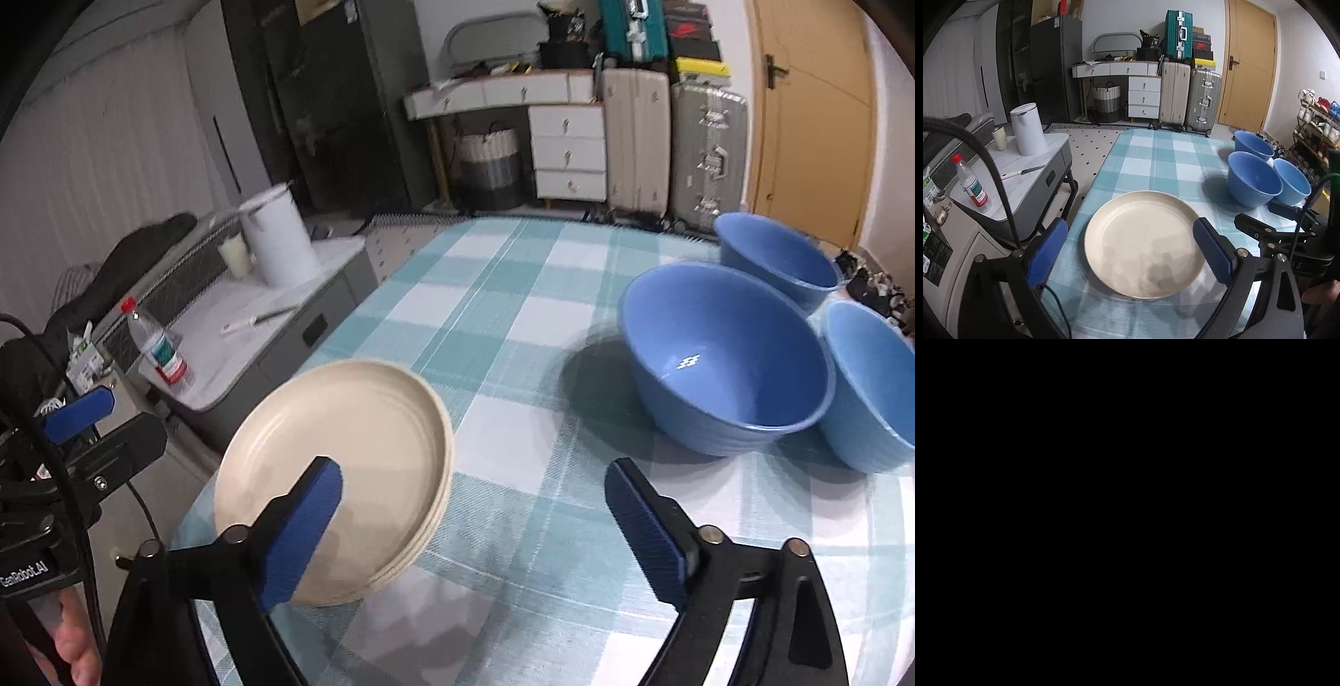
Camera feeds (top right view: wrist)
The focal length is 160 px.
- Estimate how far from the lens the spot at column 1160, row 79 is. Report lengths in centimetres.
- 142.9 cm
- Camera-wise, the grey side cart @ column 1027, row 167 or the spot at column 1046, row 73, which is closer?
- the grey side cart @ column 1027, row 167
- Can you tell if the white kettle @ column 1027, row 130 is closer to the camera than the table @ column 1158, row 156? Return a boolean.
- false
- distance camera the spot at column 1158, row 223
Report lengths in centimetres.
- 27.8 cm
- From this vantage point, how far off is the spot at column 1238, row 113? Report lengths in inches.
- 72.9 in
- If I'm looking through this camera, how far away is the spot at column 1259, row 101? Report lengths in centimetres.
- 163.7 cm
